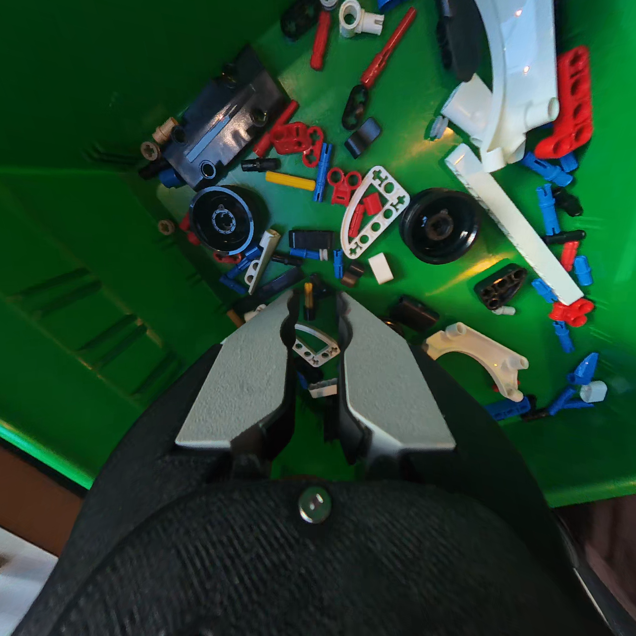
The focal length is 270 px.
[request] How far does the long white beam near 516,223 lie from the point of view of this shot in centimetres? Answer in a sentence.
[reply] The long white beam near 516,223 appears at a camera distance of 12.3 cm.
[request] depth of the green bin near 103,240
Measure in centimetres. Answer in a sentence.
[reply] The camera depth at the green bin near 103,240 is 11.2 cm.
[request] The white holed plate near 375,213 is how far from the green bin near 103,240 in centimetres? Answer in a sentence.
[reply] The white holed plate near 375,213 lies at a distance from the green bin near 103,240 of about 11.9 cm.
[request] what is distance of the point at 26,521 to the camera
Measure in centimetres. Answer in a sentence.
[reply] From the lens, the point at 26,521 is about 17.8 cm away.
[request] From the camera, how far is the white holed plate near 375,213 in centimetres? Answer in a sentence.
[reply] The z-distance from the camera to the white holed plate near 375,213 is 12.6 cm.
